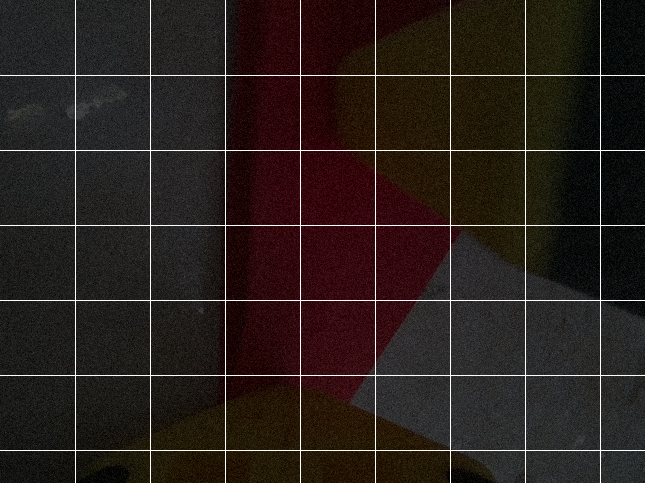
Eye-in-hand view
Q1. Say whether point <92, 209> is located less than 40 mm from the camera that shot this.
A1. no

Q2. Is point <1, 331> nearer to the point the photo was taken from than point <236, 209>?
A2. yes

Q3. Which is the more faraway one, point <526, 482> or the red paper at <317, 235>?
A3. point <526, 482>

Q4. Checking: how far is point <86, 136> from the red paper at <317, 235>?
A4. roughly 44 mm

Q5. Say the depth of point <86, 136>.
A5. roughly 65 mm

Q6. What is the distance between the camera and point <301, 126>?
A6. roughly 87 mm

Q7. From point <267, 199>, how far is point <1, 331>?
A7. roughly 43 mm

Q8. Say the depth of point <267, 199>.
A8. roughly 85 mm

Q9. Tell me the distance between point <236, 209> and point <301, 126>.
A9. roughly 18 mm

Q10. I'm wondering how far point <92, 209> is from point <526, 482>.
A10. roughly 170 mm

